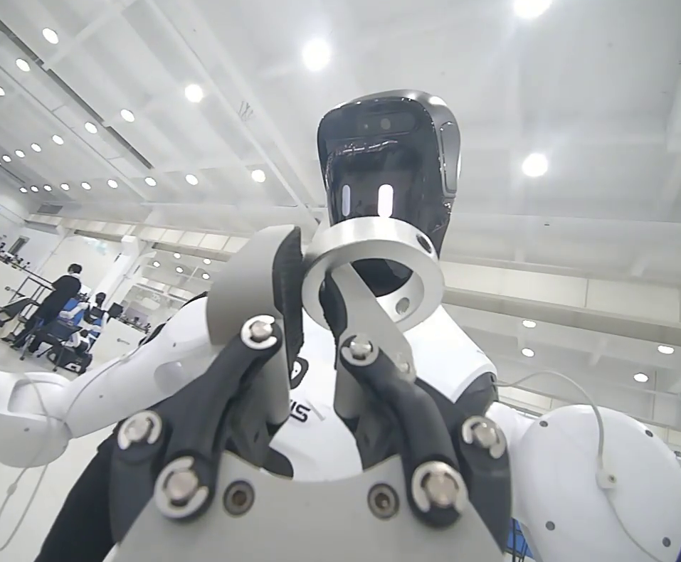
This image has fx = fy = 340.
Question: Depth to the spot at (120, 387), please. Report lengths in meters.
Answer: approx. 0.47 meters

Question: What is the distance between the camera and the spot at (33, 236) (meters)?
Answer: approx. 6.91 meters

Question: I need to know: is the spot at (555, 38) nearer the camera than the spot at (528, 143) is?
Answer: yep

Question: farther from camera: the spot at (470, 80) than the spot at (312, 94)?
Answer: nope

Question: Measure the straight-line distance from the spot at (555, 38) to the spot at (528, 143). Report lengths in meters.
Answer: approx. 1.46 meters

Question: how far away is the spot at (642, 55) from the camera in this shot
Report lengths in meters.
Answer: approx. 3.76 meters

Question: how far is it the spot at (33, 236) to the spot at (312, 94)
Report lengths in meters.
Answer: approx. 7.10 meters

